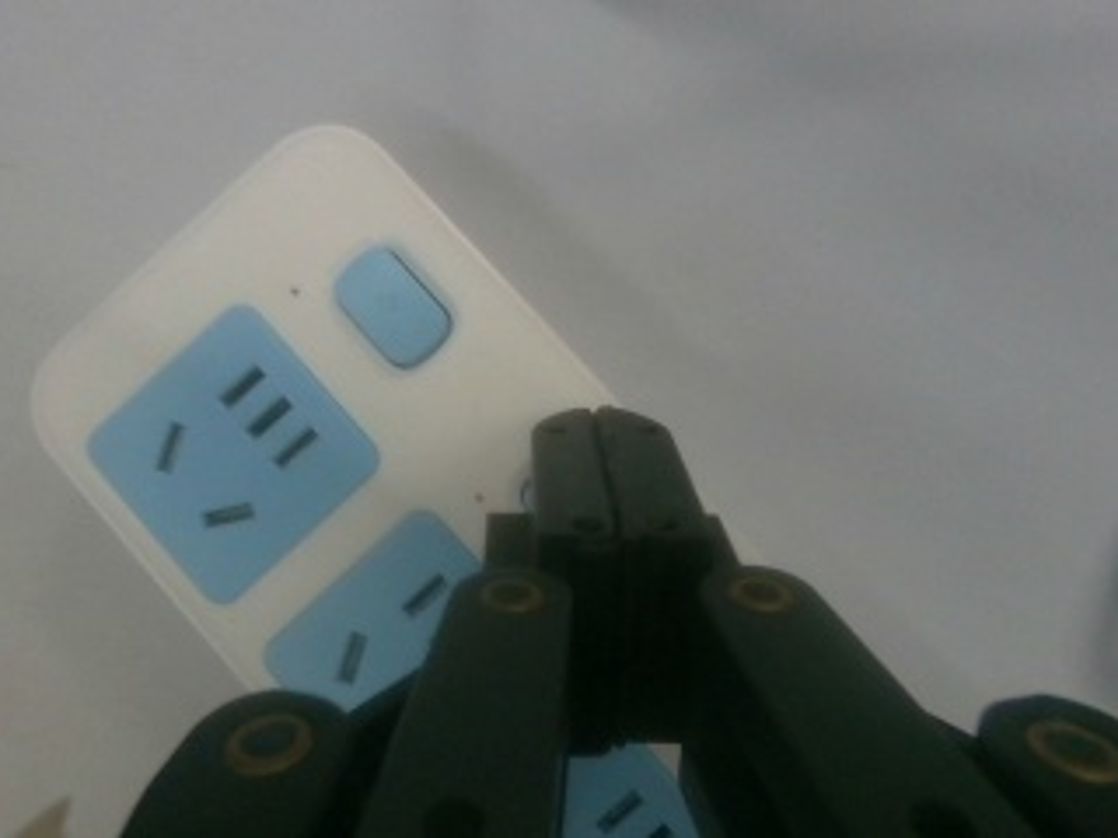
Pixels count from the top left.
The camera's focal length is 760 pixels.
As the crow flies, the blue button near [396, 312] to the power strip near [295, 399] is 20 mm.
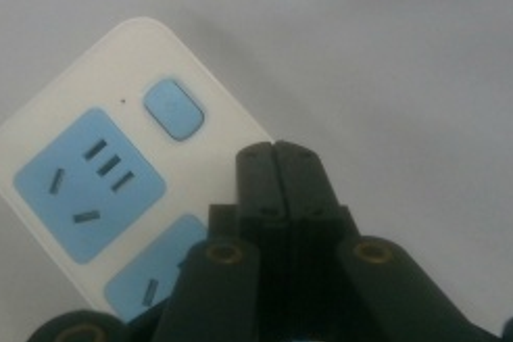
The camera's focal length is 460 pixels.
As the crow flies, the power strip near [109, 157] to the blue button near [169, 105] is 23 mm.
